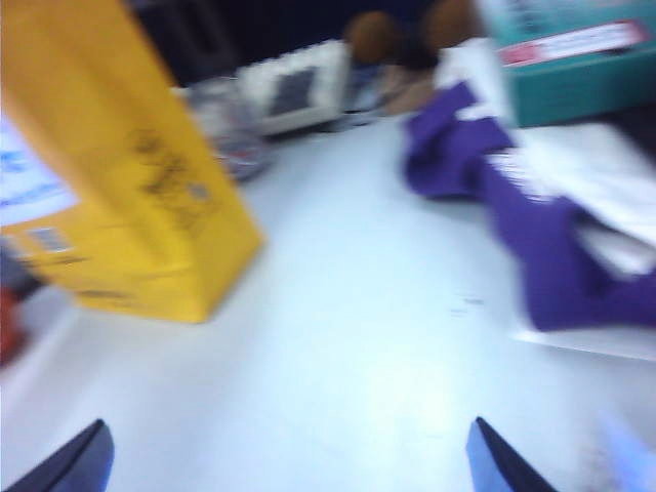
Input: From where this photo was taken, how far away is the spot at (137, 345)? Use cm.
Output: 34.1 centimeters
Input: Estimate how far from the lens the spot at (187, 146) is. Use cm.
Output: 31.9 centimeters
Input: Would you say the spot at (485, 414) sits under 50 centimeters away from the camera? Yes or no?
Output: yes
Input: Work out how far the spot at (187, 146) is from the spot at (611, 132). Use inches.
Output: 10.4 inches
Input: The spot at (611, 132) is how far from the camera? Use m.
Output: 0.270 meters
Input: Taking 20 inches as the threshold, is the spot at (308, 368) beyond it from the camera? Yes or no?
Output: no
